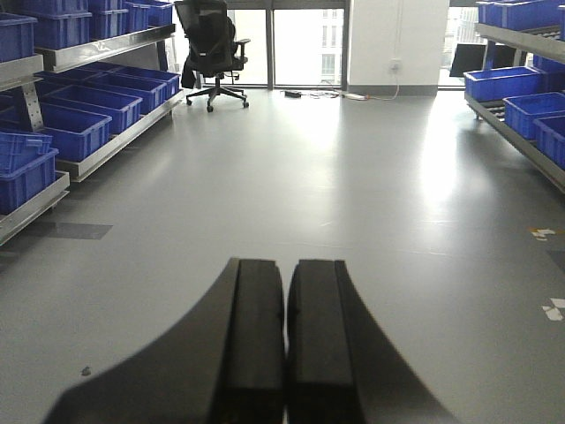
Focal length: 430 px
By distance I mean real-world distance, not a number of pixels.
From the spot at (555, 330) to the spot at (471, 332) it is 0.27 m.
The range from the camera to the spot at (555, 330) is 1.43 m.
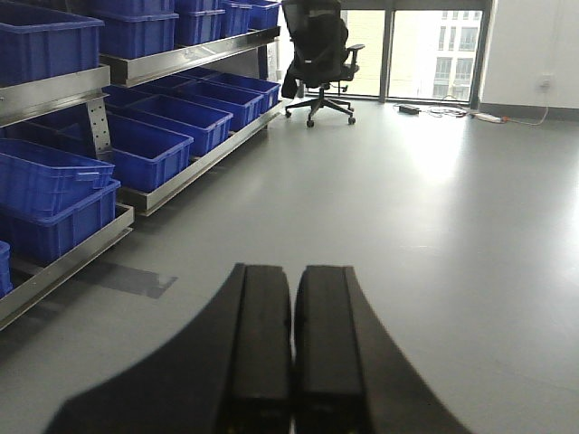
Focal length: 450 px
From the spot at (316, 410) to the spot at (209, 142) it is 2.46 m.
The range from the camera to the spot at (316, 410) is 0.08 m.
